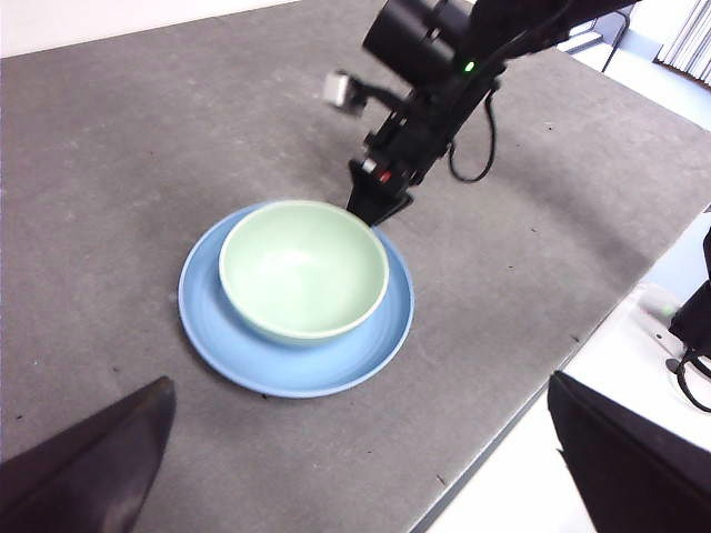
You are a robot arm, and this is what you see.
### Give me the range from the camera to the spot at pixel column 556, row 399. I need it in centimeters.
Approximately 11.7 cm

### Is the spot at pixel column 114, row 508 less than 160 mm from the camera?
Yes

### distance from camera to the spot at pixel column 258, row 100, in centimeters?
Approximately 72.3 cm

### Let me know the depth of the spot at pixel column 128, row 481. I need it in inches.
Approximately 4.0 in

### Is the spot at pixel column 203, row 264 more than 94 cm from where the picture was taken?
No

